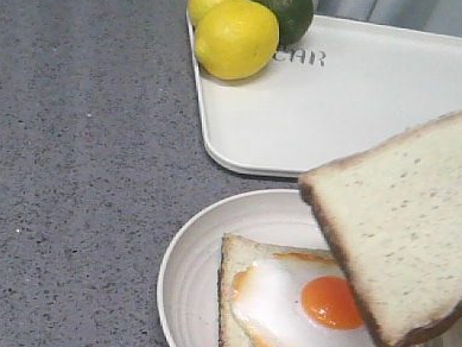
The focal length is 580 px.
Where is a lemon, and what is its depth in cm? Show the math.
Pixel: (239, 32)
Endpoints: (195, 39), (278, 39)
Span in pixels = 278 - 195 = 83 px
Real span ~ 7.4 cm
Distance from the camera = focal length * real span / span in pixels = 580 * 7.4 / 83 = 51.7 cm
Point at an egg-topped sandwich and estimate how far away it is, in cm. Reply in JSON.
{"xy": [293, 335], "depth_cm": 33.3}
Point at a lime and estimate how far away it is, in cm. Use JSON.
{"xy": [296, 26], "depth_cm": 56.3}
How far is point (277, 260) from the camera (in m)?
0.365
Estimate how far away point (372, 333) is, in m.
0.256
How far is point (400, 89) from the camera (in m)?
0.595
